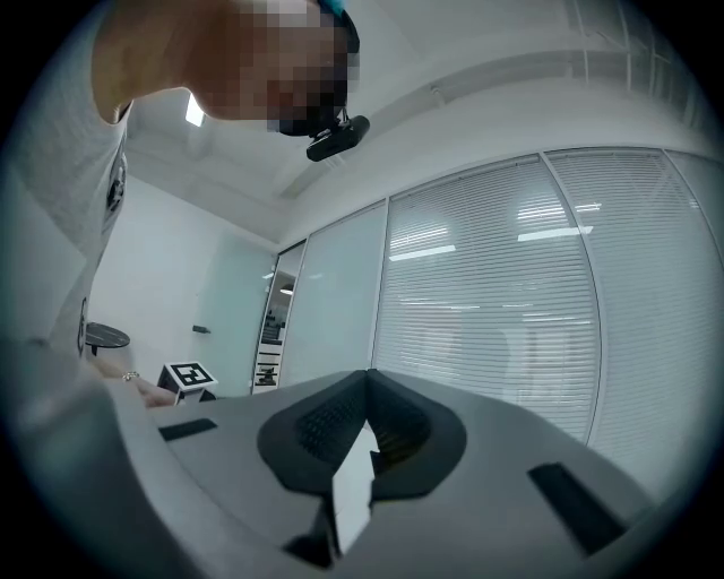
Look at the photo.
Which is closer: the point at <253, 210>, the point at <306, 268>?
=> The point at <306, 268>
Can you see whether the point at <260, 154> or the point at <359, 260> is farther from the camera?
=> The point at <260, 154>
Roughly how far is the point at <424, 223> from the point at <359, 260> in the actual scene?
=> 0.52 m
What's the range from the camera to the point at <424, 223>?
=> 0.96 m
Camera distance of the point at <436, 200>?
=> 0.95 m
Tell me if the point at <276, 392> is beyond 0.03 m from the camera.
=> Yep
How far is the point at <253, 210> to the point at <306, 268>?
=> 1.58 m
